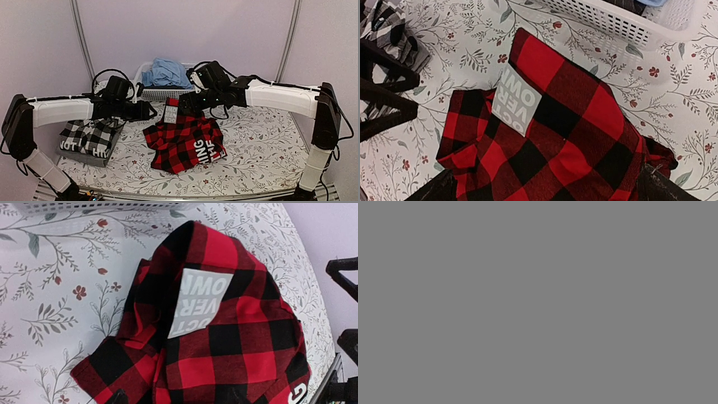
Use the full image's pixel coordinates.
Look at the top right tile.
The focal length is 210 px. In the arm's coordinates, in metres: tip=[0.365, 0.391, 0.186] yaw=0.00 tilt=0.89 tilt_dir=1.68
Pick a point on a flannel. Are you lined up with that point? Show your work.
Flannel: pixel (561, 130)
Spot straight below the gripper: (561, 174)
Gap right in the image: about 0.002 m
Gap up in the image: about 0.041 m
Image right, in the arm's axes = (cos(yaw), sin(yaw)) = (cos(0.00), sin(0.00)) = (1.000, 0.000)
Image up, in the arm's axes = (-sin(yaw), cos(yaw)) = (0.000, 1.000)
Move = gap right * image right + gap up * image up = 0.002 * (1.000, 0.000) + 0.041 * (0.000, 1.000) = (0.002, 0.041) m
New position = tip + move = (0.365, 0.391) + (0.002, 0.041) = (0.367, 0.432) m
Distance to move = sqrt(0.002^2 + 0.041^2) = 0.041 m
Lined up (within 0.02 m)? 0.041 >= 0.02, so no
